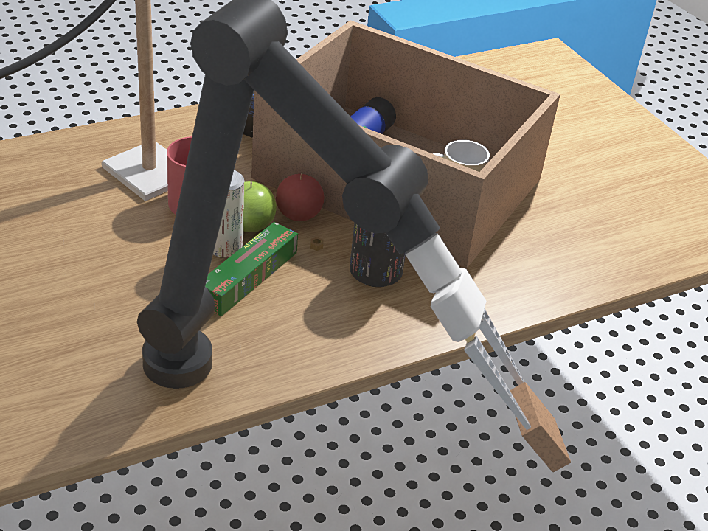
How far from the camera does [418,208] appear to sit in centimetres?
120.7

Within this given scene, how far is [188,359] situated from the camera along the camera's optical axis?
1.453 meters

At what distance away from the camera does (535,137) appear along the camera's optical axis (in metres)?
1.770

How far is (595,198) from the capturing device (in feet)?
6.172

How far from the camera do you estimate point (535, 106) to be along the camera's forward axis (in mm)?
1825

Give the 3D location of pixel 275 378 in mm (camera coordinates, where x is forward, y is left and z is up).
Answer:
(1488, 106, -153)

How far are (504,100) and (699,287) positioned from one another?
124.8 centimetres

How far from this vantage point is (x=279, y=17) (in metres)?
1.136

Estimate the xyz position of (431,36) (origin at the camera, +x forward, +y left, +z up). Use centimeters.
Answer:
(288.8, -20.4, 60.0)

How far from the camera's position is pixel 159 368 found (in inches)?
56.61

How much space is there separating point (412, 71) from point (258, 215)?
42.7cm

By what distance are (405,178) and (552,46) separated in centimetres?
120.6

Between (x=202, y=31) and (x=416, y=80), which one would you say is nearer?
(x=202, y=31)

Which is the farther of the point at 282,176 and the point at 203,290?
the point at 282,176

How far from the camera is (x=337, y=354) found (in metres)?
1.534

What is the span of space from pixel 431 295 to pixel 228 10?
0.666 metres

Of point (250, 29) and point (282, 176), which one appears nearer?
point (250, 29)

